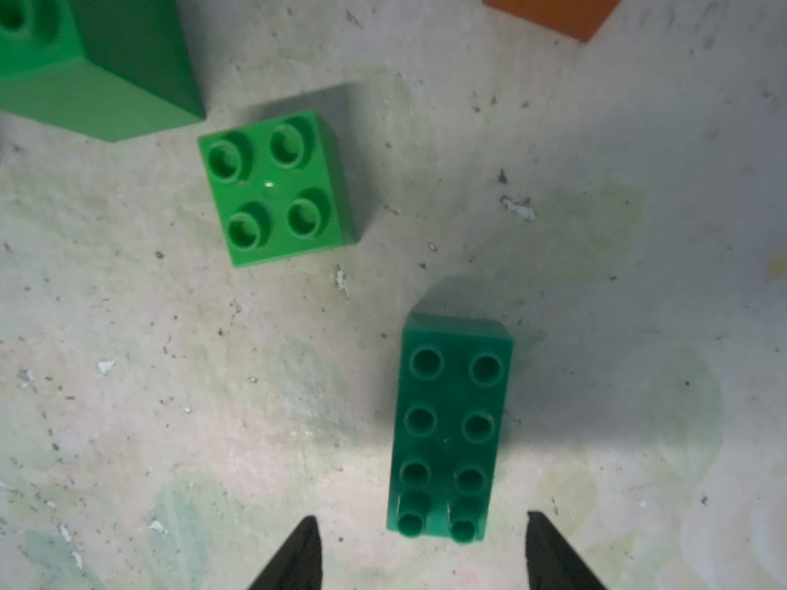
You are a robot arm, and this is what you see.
If the green lego brick at (274, 169) were nudged toward the picture's centre line, which way would it travel, left or right?
right

Does nudging the green square brick at (78, 64) on its left side, as the camera sees it, move it closer or farther, relative to the green lego brick at (274, 169)?
closer

